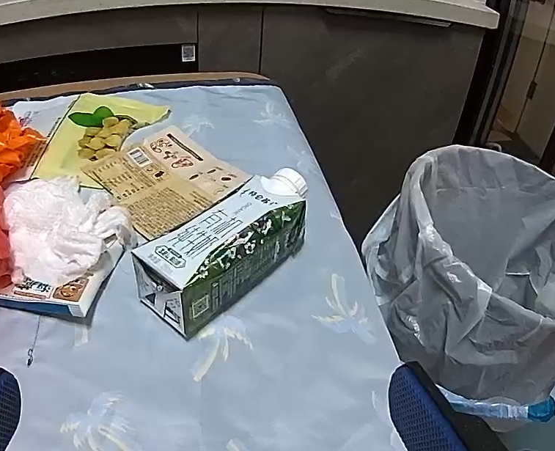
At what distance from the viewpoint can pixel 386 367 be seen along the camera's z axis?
10.69 inches

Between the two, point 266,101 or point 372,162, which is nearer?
point 266,101

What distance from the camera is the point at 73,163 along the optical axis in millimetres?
381

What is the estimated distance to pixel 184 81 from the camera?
0.536m

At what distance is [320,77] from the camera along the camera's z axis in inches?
35.15

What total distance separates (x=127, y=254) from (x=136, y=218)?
38mm

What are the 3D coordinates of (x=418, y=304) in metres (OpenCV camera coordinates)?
(0.118, 0.064, 0.363)

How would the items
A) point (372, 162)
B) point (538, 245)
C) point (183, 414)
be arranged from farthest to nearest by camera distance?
point (372, 162)
point (538, 245)
point (183, 414)

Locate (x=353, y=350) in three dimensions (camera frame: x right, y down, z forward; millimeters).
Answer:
(49, 78, 279)

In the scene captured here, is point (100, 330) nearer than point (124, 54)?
Yes

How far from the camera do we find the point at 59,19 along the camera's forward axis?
0.686m

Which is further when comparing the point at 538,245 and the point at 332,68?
the point at 332,68

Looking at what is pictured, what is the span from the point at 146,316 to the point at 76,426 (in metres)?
0.087

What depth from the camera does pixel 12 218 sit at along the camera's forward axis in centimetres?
29.6

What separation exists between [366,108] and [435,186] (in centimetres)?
55.7

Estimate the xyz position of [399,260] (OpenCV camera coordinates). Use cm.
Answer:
(10.9, 3.0, 39.4)

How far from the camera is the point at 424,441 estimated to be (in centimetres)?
9.2

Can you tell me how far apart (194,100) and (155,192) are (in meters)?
0.171

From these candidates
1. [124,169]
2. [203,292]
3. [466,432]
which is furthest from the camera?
[124,169]

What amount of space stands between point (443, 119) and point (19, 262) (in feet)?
3.242

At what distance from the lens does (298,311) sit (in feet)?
0.977

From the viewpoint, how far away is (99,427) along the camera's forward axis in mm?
221

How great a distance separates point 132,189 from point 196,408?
0.672ft
